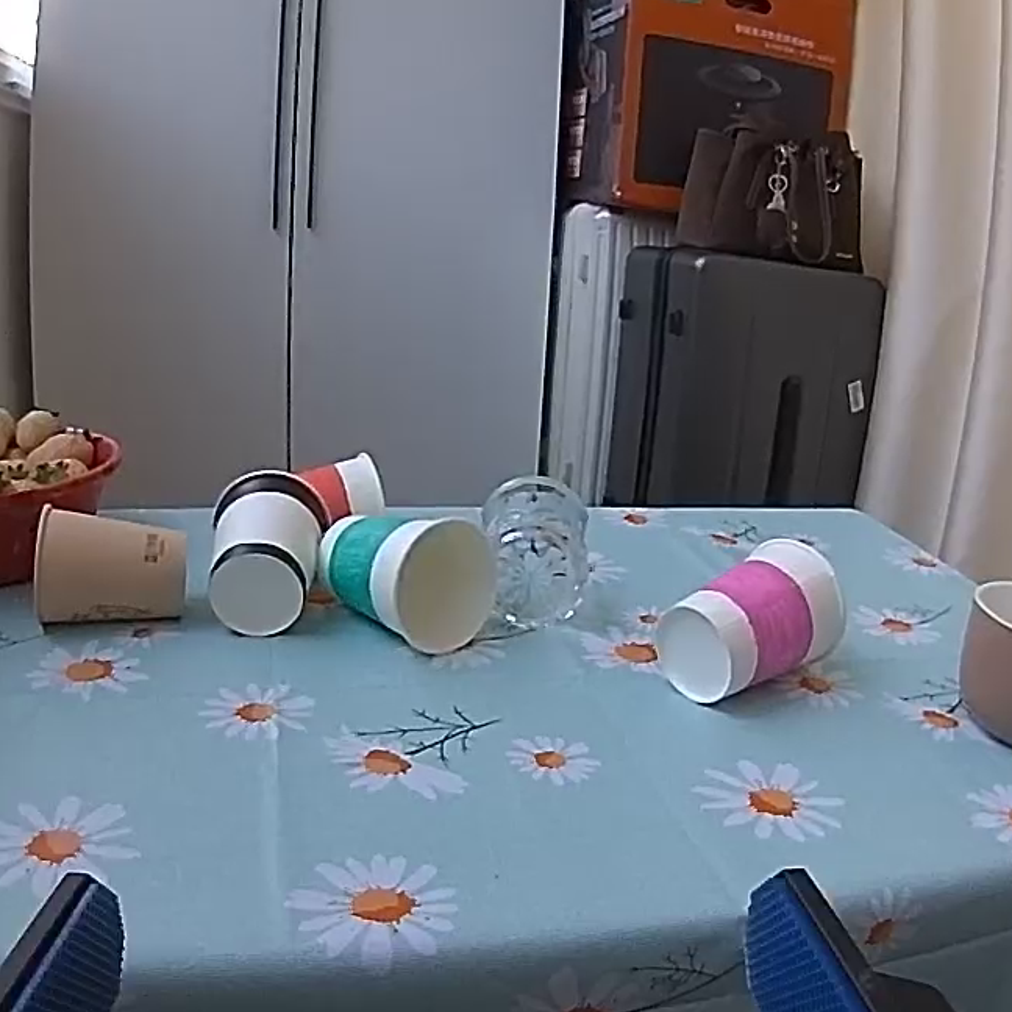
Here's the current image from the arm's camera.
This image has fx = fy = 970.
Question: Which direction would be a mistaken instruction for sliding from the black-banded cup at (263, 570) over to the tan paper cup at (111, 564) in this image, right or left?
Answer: right

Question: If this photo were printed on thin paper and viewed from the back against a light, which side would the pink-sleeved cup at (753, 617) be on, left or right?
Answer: left

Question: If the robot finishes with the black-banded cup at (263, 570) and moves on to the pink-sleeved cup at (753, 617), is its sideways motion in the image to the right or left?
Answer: right

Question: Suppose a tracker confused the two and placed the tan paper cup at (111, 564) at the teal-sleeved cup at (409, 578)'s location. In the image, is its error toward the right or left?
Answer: right

